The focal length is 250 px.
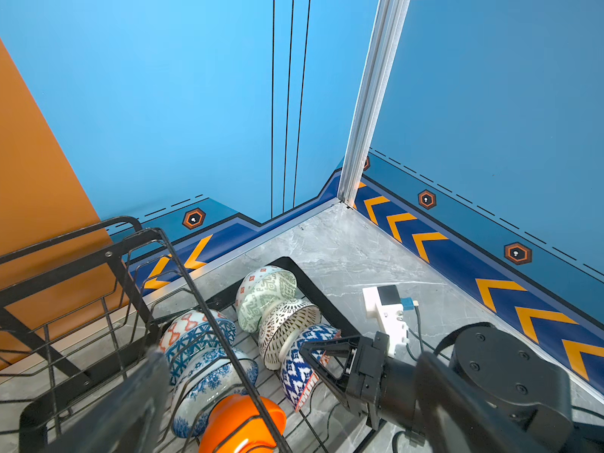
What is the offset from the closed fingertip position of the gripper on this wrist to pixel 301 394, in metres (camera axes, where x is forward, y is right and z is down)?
(0.233, 0.003, 0.151)

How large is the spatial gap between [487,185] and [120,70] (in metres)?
0.64

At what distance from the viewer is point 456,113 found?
1.669ft

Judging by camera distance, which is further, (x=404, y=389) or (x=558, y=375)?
(x=404, y=389)

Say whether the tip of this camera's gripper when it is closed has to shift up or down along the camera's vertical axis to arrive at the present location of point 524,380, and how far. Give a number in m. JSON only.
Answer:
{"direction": "down", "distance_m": 0.050}

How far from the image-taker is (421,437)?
0.24 m

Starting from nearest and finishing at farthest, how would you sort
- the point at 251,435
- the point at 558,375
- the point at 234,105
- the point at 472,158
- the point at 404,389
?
the point at 558,375
the point at 404,389
the point at 251,435
the point at 234,105
the point at 472,158

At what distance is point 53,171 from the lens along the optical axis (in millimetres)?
311

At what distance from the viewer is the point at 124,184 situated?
14.80 inches

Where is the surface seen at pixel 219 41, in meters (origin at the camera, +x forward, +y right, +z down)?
(0.358, -0.120, -0.249)

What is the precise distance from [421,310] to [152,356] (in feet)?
1.79

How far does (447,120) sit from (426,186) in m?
0.14

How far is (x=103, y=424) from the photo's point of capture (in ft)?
0.20

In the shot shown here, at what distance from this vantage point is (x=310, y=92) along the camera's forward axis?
20.38 inches

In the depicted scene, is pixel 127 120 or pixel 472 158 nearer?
pixel 127 120

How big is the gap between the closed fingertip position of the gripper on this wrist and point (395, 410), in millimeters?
220

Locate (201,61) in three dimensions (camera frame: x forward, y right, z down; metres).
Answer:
(0.356, -0.145, -0.222)

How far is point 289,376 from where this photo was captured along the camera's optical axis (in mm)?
335

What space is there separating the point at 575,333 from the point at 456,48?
544 millimetres

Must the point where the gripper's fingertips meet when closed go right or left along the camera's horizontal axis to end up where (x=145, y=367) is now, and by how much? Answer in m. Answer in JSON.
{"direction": "left", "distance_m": 0.046}

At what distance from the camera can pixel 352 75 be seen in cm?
57.0

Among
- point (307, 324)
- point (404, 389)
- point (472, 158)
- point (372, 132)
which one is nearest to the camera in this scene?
point (404, 389)

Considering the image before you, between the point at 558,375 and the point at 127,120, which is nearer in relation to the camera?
the point at 558,375

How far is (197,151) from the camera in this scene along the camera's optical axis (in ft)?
1.40

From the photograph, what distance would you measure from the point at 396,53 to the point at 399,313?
0.51 m

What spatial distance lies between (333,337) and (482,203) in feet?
1.38

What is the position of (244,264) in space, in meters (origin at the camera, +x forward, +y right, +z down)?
(0.566, -0.131, 0.078)
